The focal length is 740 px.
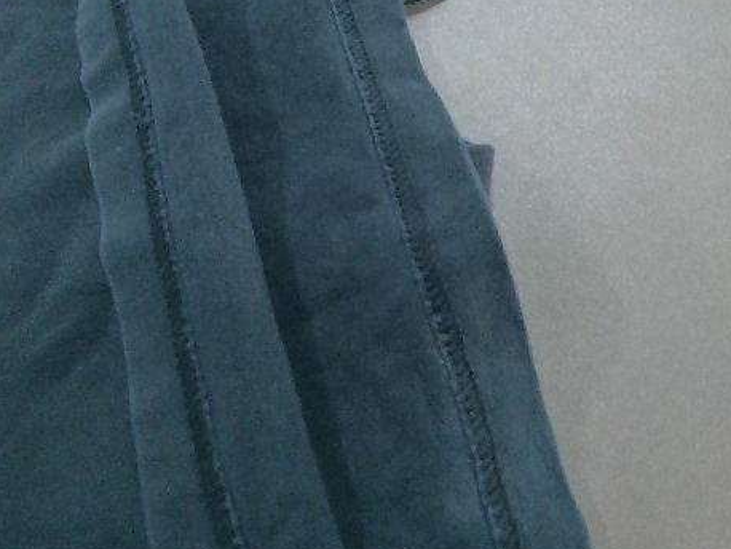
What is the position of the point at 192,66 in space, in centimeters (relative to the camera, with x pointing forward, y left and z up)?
(19.4, 4.6, 5.5)

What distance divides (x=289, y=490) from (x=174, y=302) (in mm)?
53

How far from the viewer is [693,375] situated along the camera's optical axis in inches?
6.66

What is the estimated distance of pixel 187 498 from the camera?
164 mm

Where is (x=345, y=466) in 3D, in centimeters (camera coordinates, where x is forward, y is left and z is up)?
(16.3, 0.4, -4.2)

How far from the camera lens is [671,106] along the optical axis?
19.4 cm

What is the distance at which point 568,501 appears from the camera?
0.161 meters

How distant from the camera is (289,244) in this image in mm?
183

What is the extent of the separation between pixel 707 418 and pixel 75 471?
14.5 cm

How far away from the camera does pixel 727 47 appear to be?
198 mm

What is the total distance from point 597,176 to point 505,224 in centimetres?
2.8

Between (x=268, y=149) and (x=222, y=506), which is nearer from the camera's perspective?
(x=222, y=506)

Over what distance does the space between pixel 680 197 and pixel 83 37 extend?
17.1cm

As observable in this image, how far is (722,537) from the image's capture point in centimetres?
15.7

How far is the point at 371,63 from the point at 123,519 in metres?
0.129

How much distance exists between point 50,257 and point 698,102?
0.578 feet

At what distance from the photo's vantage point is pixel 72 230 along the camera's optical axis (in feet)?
0.644

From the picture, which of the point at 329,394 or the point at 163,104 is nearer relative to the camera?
the point at 329,394

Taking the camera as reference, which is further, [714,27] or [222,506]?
[714,27]

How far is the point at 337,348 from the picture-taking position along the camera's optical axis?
0.563 ft

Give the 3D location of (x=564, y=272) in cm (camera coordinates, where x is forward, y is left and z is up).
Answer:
(18.1, -4.9, 0.1)
